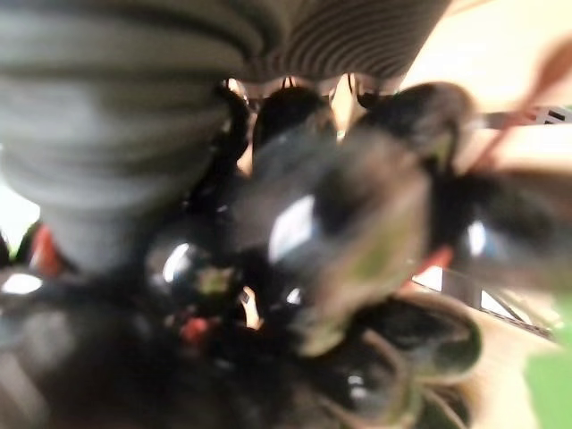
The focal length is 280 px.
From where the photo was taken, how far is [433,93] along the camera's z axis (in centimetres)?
6.1

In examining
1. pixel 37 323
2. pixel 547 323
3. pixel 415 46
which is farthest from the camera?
pixel 547 323

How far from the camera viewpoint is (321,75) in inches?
3.15

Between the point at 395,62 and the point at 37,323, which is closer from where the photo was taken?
the point at 37,323

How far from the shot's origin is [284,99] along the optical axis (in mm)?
73

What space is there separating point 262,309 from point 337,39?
0.06m

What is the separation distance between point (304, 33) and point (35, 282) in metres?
0.07

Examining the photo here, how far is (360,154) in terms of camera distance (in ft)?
0.20

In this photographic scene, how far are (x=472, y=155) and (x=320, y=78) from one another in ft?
0.14

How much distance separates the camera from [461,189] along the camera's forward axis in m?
0.07

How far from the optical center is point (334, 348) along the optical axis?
0.07 meters

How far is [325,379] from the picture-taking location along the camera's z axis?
0.06 m

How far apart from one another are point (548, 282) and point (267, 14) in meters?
0.08

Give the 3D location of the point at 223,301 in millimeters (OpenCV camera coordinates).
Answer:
(-11, 16, 62)

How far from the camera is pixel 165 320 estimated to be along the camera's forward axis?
0.06 meters

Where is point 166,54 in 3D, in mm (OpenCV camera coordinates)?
(-16, -26, 42)

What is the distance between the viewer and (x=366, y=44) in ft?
0.23

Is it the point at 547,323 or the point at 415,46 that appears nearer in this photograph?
the point at 415,46

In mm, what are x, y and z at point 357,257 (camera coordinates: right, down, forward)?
(18, 6, 60)

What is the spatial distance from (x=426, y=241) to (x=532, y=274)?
2.5 cm

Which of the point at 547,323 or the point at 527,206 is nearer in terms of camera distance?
the point at 527,206

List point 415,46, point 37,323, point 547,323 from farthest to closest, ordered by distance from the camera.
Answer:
point 547,323, point 415,46, point 37,323

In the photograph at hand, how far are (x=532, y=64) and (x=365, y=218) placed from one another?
22.8 centimetres
